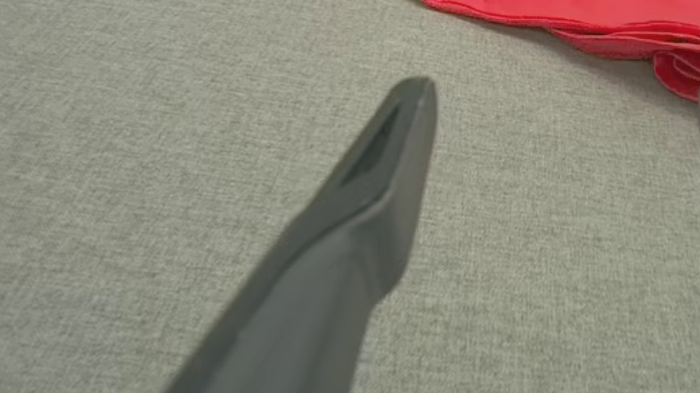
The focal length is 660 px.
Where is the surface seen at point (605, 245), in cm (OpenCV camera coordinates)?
(8.4, 1.8, 21.3)

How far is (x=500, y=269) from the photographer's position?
209 millimetres

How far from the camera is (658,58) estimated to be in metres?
0.261

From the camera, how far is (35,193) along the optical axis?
228 mm

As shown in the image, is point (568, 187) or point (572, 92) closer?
point (568, 187)

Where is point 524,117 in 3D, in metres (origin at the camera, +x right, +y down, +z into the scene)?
(0.067, -0.030, 0.252)

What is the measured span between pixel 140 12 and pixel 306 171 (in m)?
0.112

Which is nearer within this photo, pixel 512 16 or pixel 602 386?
pixel 602 386

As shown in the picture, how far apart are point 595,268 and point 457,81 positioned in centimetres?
9.8

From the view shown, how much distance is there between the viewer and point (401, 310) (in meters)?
0.201

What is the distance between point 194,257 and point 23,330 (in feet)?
0.138

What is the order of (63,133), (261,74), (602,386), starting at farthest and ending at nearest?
(261,74) → (63,133) → (602,386)

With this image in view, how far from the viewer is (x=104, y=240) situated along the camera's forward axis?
0.714ft

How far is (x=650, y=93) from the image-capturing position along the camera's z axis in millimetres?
263

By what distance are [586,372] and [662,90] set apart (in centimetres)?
13.9

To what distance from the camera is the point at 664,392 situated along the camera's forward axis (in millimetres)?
184

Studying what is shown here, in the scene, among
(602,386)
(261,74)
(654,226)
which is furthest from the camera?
(261,74)

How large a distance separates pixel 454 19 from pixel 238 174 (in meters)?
0.123

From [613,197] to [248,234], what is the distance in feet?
0.401

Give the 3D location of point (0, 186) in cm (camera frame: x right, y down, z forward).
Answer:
(-10.0, -0.5, 23.0)

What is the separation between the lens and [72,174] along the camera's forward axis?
233 millimetres

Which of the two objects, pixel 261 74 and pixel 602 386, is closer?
pixel 602 386

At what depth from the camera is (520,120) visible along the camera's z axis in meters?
0.251
